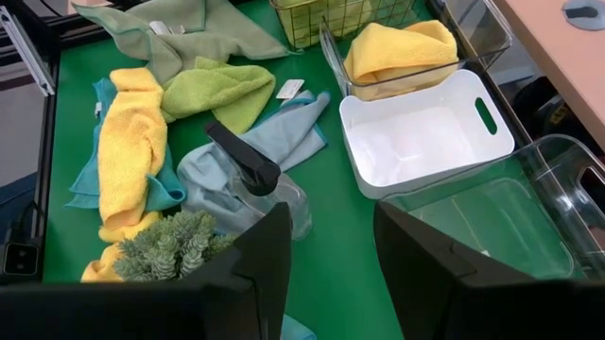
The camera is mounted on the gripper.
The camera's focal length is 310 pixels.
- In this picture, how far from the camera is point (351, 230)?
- About 43.5 cm
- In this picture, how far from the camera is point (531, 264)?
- About 39.8 cm
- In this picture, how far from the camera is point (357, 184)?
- About 44.8 cm
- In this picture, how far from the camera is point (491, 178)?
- About 44.6 cm
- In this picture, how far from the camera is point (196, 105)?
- About 48.4 cm
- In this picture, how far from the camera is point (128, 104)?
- About 46.4 cm
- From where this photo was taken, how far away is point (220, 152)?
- About 45.0 cm
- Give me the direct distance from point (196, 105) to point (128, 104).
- About 10.0 cm
